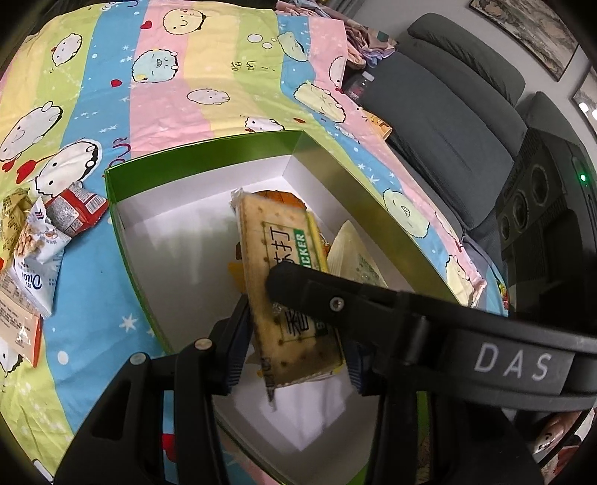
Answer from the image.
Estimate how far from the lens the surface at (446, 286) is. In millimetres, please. 175 millimeters
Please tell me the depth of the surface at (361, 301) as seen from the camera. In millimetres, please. 66 millimeters
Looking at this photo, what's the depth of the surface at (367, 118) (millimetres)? 582 millimeters
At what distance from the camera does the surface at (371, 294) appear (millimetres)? 66 millimeters
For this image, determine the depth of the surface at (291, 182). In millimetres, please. 270 millimeters
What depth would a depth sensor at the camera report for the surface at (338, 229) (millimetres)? 246 millimeters
